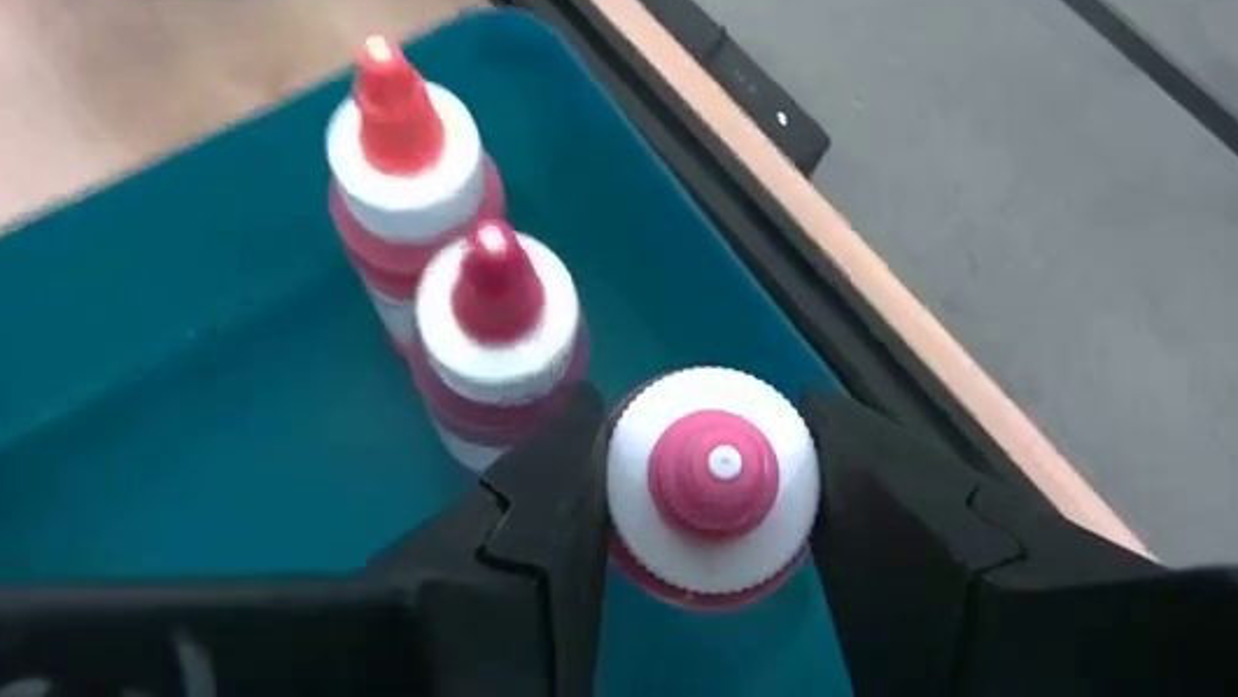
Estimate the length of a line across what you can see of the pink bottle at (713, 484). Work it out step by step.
Real span ≈ 3.1 cm
Edges: (713, 367), (713, 609)
Span in pixels = 609 - 367 = 242 px
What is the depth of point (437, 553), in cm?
6.0
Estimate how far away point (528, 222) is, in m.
0.236
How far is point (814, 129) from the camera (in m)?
0.709
